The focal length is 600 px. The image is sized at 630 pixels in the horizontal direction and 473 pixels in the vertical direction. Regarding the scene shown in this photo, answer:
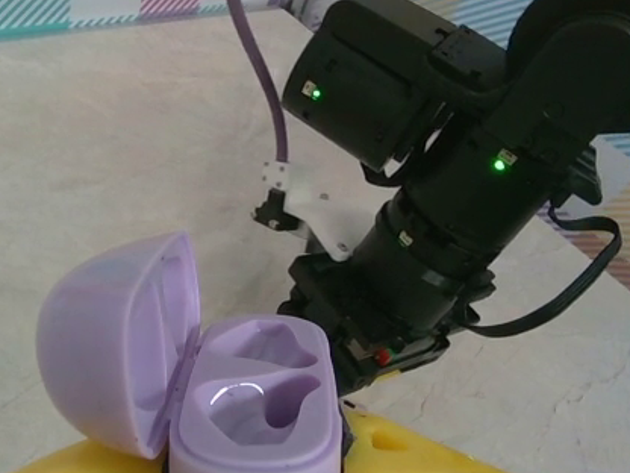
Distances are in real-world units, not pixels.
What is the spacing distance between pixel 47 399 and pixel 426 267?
0.21 metres

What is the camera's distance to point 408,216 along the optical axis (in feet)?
0.94

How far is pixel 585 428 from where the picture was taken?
1.494 ft

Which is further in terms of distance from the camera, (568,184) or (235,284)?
(235,284)

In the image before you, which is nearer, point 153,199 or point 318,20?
point 153,199

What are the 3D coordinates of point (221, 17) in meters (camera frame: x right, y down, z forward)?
(-0.110, -0.258, 0.687)

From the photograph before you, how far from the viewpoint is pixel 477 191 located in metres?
0.26

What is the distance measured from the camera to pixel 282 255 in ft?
1.50

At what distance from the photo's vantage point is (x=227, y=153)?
1.690 ft

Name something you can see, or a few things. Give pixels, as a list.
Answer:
- lilac charging case (250, 435)

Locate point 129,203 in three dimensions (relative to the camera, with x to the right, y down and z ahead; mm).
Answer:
(-138, -24, 430)

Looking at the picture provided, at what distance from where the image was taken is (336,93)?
0.27m

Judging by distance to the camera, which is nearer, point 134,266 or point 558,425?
point 134,266

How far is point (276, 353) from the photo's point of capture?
3.66 inches

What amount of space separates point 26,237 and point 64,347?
34.9 cm

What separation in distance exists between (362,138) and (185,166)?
0.807 ft

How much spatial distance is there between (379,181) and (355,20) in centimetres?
7.7

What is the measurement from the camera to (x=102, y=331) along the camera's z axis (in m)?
0.06
